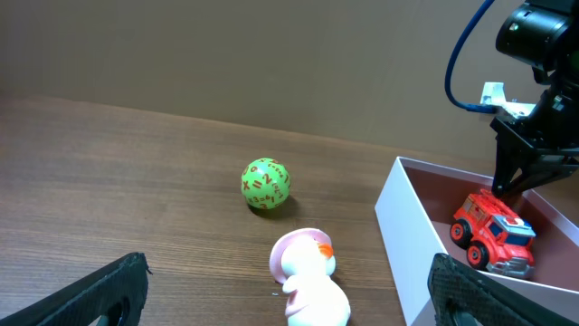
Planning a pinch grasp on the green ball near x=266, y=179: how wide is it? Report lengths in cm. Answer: Approximately 6.0 centimetres
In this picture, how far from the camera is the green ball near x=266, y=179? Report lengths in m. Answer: Approximately 0.352 metres
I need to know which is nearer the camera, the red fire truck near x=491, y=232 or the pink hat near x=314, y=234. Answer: The pink hat
